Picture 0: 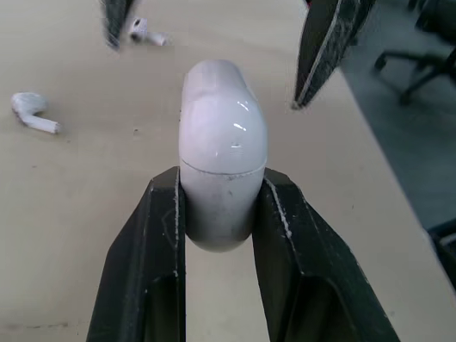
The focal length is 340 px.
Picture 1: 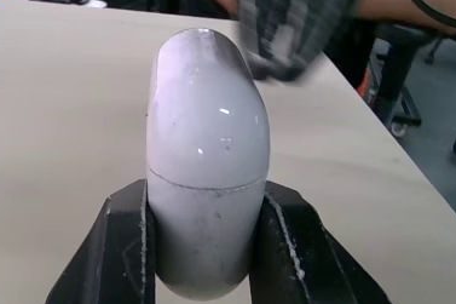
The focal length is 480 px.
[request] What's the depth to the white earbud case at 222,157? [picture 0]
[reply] 2.8 inches from the camera.
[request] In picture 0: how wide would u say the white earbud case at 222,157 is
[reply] That'd be about 0.8 inches.
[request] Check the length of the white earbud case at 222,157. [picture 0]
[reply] It comes to about 1.9 inches.
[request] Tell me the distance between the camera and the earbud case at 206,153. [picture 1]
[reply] 2.8 inches or so.
